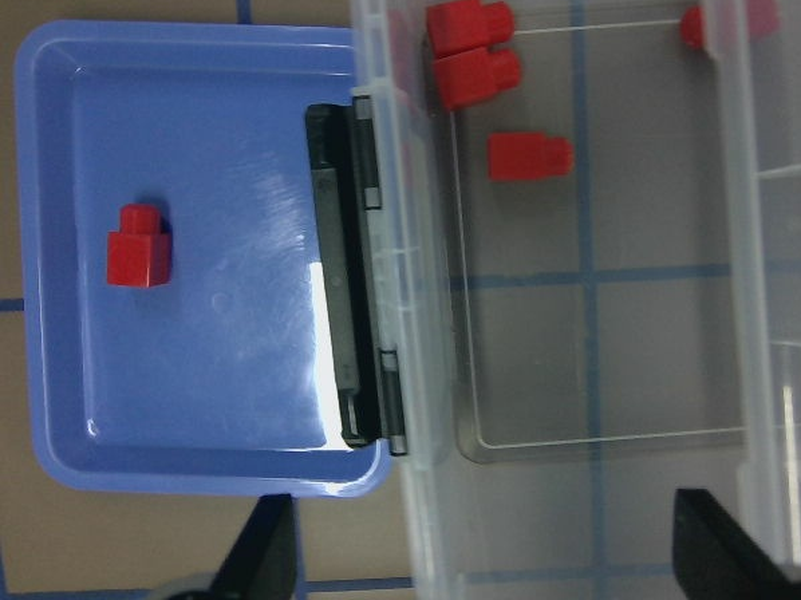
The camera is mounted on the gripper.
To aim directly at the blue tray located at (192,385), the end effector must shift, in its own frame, down.
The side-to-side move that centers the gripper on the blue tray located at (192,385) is 19.8cm to the left.
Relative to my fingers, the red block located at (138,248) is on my left.
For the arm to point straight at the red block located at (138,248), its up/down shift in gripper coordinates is 4.9cm up.
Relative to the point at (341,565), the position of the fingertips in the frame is higher.
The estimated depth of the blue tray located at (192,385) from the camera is 47.5cm.
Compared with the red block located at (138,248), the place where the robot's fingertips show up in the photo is lower.
